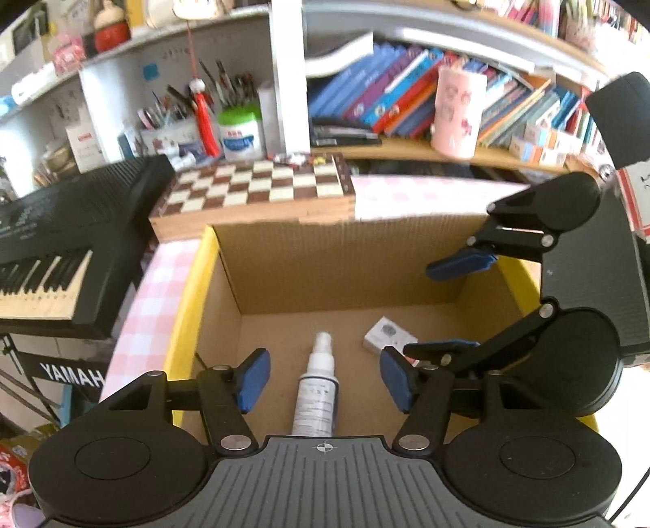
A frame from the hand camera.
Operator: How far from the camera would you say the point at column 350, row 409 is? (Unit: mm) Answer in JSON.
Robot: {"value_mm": 232}
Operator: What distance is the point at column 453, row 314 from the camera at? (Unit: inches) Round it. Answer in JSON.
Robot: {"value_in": 11}
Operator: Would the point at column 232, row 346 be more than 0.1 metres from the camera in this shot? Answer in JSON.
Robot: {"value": true}
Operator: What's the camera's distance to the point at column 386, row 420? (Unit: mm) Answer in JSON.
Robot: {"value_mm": 225}
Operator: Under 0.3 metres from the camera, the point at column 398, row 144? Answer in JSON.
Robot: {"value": false}
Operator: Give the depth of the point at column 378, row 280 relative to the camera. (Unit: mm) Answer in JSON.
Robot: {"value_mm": 268}
